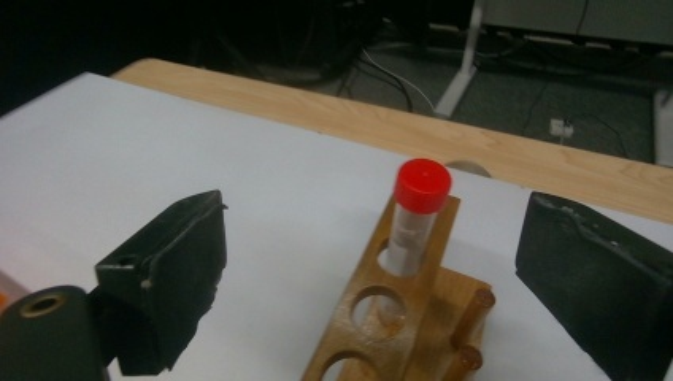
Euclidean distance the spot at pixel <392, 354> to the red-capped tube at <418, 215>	5.4 cm
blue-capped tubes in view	no
